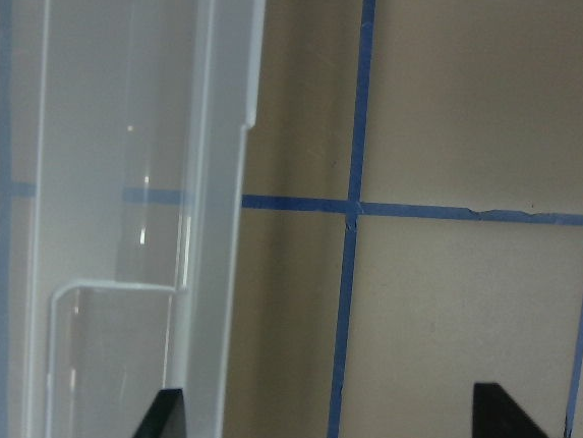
For my depth test, please say which of the point at x=64, y=109 and the point at x=376, y=280 is the farther object.
point at x=376, y=280
Work out which of the point at x=507, y=351 and the point at x=128, y=281 is closer to the camera.
point at x=128, y=281
distance camera the point at x=108, y=262
[mm] No need to be exact. Digits only.
326
How far off is the point at x=191, y=56 from whoever took this picture? [mm] No need to be exact. Digits only.
324
